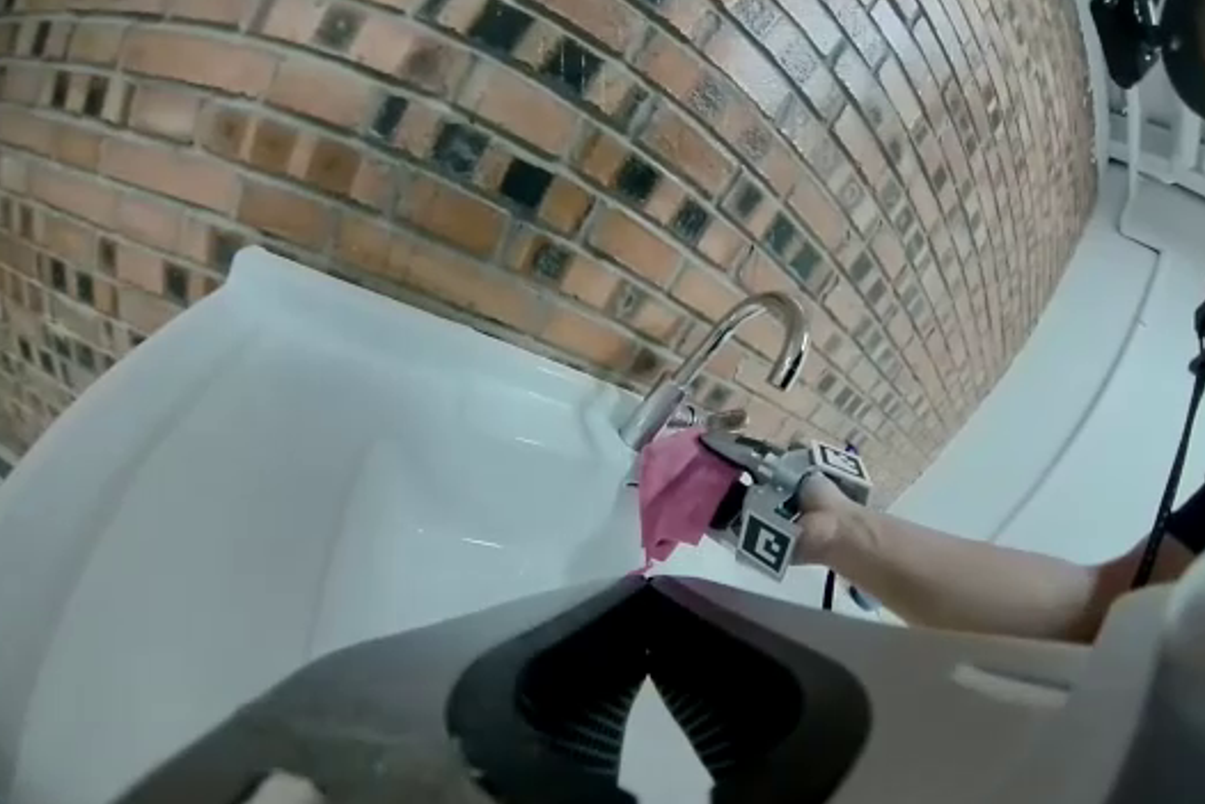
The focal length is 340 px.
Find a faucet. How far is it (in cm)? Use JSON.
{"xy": [658, 406], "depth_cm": 43.2}
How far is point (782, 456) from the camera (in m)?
0.341
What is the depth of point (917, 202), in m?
0.439
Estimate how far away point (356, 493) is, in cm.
24.5
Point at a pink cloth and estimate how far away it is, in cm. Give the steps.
Position in the image: (683, 479)
Edges: (640, 497), (722, 497)
Size in pixels = 722 − 640 = 82 px
True size ≈ 9.3 cm
Depth = focal length × true size / size in pixels = 340 × 9.3 / 82 = 38.6 cm
